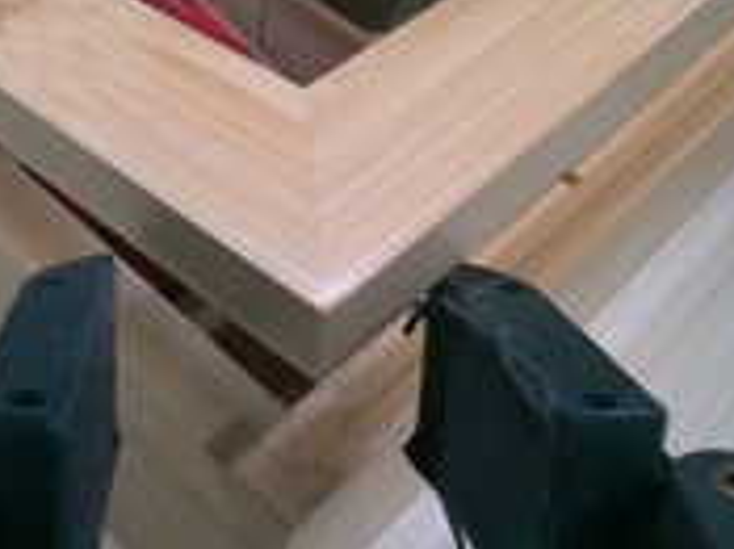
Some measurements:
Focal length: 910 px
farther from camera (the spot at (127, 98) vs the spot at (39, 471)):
the spot at (127, 98)
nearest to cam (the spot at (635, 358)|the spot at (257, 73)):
the spot at (257, 73)
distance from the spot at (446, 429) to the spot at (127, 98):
5 centimetres
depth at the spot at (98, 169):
9 centimetres
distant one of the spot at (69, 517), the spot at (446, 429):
the spot at (446, 429)
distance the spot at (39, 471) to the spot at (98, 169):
4 centimetres
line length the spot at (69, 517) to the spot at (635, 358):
19 centimetres
